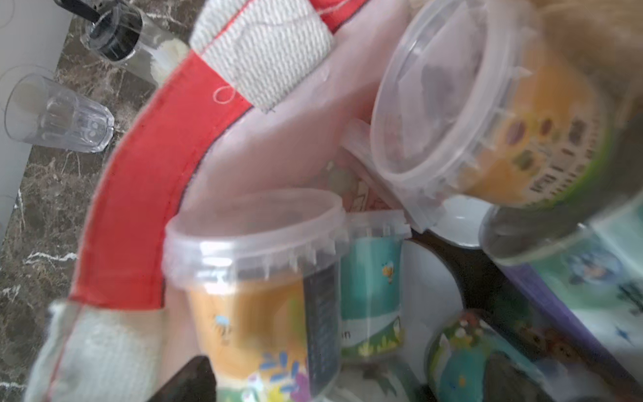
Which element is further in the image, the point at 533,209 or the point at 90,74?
the point at 90,74

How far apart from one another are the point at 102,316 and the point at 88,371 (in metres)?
0.016

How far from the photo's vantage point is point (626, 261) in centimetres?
10.1

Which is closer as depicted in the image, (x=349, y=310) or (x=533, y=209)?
(x=533, y=209)

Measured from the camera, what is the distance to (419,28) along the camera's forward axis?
115 mm

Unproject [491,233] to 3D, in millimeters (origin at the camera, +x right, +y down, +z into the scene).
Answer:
(78, 13, 144)

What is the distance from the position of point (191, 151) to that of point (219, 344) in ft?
0.217

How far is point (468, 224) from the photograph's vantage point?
18.9cm

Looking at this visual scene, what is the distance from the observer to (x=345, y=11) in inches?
4.43

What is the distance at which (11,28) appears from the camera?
582 mm

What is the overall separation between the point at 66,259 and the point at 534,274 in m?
0.589

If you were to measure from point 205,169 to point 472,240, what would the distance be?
149 mm

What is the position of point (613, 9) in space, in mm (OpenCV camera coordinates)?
(69, -42, 70)

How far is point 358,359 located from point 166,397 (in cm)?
10.0

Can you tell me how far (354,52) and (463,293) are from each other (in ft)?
0.467

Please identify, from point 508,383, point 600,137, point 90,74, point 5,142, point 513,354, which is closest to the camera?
point 508,383

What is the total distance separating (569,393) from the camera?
0.114m

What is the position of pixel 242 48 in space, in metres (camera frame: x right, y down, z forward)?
(-0.026, -0.048, 0.110)

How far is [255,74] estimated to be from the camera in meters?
0.118

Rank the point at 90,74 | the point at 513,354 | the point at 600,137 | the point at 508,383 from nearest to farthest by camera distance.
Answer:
the point at 508,383, the point at 600,137, the point at 513,354, the point at 90,74

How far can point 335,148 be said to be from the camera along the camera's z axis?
0.572 feet

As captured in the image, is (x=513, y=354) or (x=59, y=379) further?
(x=513, y=354)

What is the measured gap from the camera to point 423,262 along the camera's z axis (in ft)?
0.655
